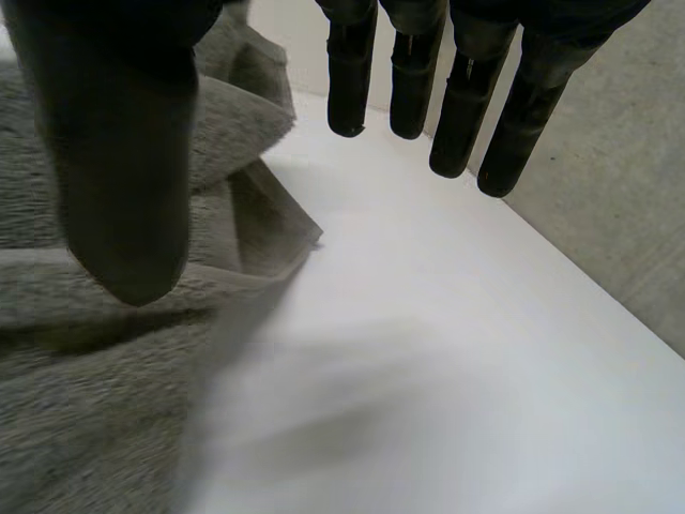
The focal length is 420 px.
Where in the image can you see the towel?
(97, 354)

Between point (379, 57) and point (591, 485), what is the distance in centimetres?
75.9

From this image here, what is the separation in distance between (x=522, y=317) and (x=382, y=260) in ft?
0.53

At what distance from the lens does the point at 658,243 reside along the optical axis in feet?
1.77

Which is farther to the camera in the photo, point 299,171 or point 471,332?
point 299,171

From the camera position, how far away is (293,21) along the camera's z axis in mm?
698

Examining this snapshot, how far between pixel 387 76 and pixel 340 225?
1.750 feet

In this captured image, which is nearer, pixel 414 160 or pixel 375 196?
pixel 375 196

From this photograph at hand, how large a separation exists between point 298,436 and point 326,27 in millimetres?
696

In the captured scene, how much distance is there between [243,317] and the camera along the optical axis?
0.963 feet

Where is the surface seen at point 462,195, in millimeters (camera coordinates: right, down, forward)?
(194, -91, 659)

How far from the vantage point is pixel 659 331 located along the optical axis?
539 mm

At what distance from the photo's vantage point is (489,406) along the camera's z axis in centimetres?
31.8

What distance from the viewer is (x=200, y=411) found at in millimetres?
231

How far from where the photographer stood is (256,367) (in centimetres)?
26.7

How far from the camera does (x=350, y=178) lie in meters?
0.54

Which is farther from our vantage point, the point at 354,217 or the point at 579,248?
the point at 579,248

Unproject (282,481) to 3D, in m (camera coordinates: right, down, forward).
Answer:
(-0.030, 0.119, 0.219)
